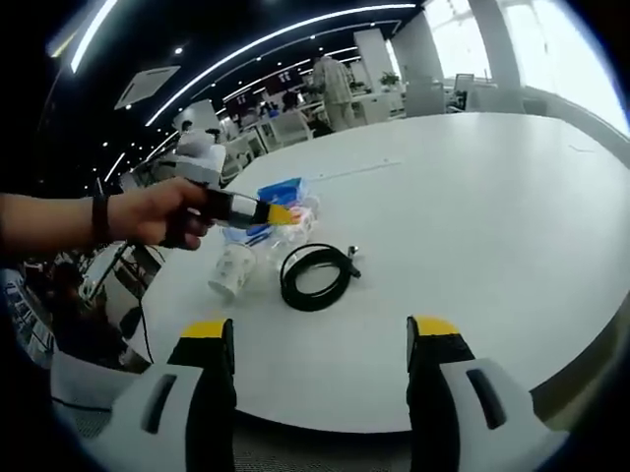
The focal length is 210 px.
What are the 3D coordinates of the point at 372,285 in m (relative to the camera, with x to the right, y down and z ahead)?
(0.071, 0.070, 0.264)

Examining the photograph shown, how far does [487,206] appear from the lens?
28.6 centimetres

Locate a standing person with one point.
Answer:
(339, 88)

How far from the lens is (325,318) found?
0.249 m

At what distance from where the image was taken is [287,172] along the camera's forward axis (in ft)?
2.426

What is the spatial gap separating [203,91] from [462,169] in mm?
6064

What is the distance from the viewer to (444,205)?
13.09 inches

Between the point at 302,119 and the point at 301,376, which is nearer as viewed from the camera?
the point at 301,376

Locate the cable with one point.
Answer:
(313, 277)

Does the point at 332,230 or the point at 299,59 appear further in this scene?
the point at 299,59

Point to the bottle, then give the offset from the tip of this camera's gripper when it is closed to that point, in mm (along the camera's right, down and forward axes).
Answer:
(296,231), offset (-50, -58, 234)

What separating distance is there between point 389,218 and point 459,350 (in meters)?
0.311

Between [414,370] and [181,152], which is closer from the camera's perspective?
[414,370]

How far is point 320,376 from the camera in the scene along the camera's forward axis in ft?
0.621

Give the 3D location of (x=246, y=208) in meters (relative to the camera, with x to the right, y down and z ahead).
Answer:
(-0.090, -0.030, 0.247)

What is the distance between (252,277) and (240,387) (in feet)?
0.649

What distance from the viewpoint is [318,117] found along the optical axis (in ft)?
8.295

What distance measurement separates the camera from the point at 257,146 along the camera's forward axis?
3.521 metres

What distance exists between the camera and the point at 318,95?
90.46 inches

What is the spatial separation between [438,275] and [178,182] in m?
0.348

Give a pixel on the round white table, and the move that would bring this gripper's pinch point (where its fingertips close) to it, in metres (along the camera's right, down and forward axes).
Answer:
[473,188], offset (0.310, -0.148, 0.209)

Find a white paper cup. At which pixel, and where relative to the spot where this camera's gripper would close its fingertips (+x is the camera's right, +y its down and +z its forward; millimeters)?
(231, 270), offset (-153, 6, 186)
